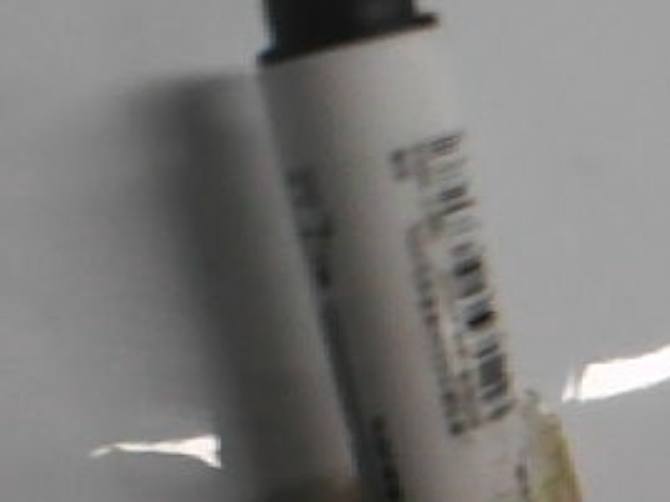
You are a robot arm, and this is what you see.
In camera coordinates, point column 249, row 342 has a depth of 0.124 m.
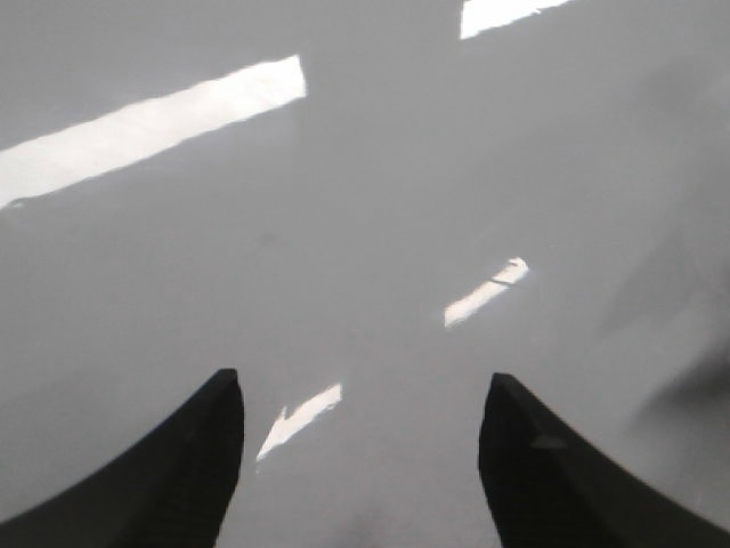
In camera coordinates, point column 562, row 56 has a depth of 0.289 m.
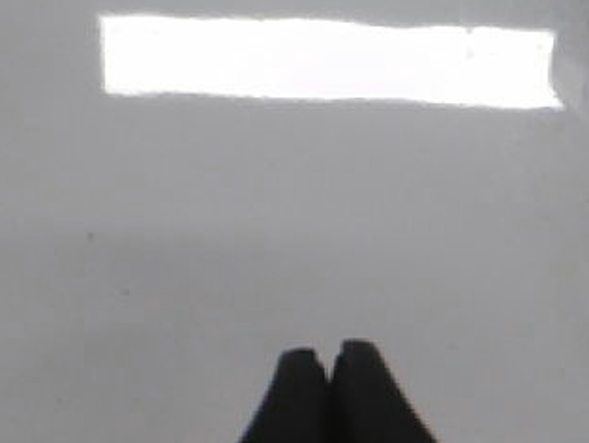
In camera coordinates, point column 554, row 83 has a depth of 0.183 m.
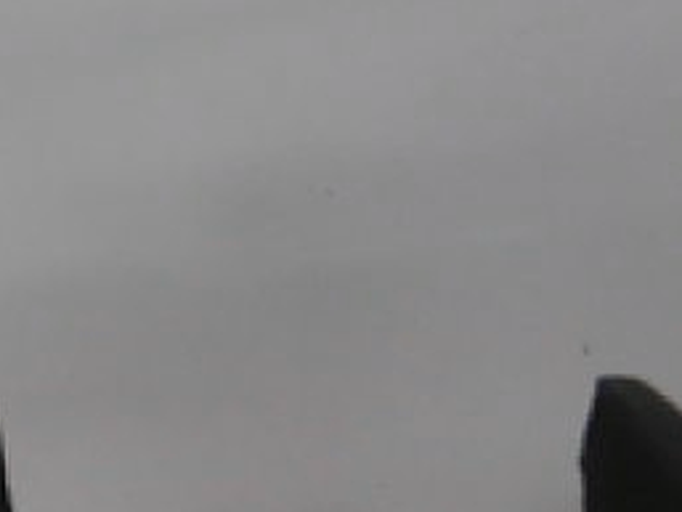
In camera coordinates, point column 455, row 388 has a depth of 0.177 m.
